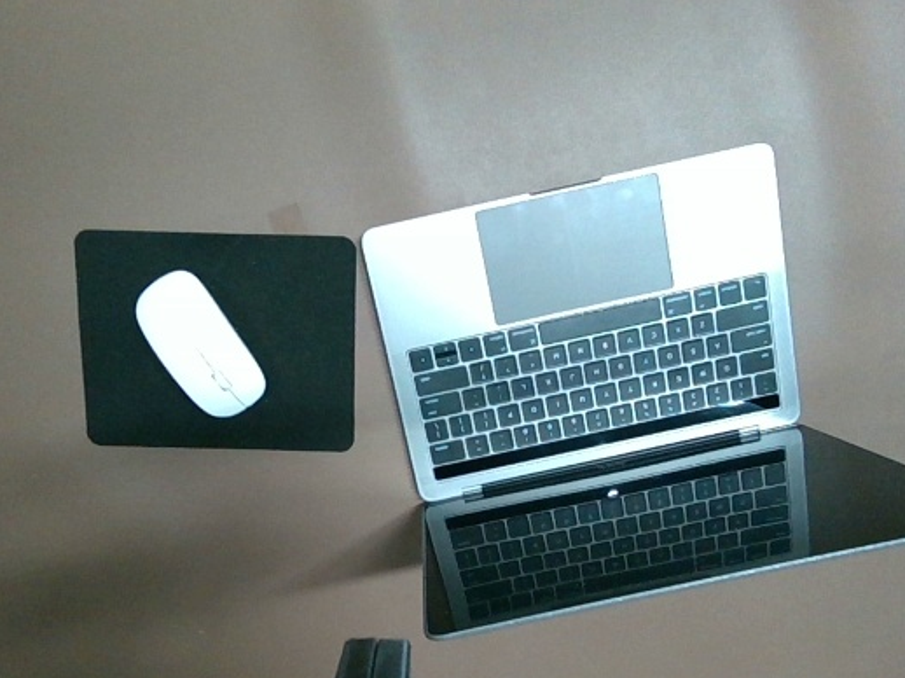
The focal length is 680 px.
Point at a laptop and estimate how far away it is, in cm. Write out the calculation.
Pixel: (584, 329)
Endpoints: (391, 373), (787, 285)
Size in pixels = √((787 − 391)² + (373 − 285)²) = 406 px
Physical size ≈ 30.2 cm
Depth = focal length × physical size / size in pixels = 680 × 30.2 / 406 = 50.6 cm
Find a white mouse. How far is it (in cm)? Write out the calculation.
Pixel: (196, 345)
Endpoints: (155, 282), (242, 411)
Size in pixels = √((242 − 155)² + (411 − 282)²) = 156 px
Physical size ≈ 11.0 cm
Depth = focal length × physical size / size in pixels = 680 × 11.0 / 156 = 47.9 cm
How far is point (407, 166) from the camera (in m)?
0.484
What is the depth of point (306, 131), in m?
0.478
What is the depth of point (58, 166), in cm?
48.0
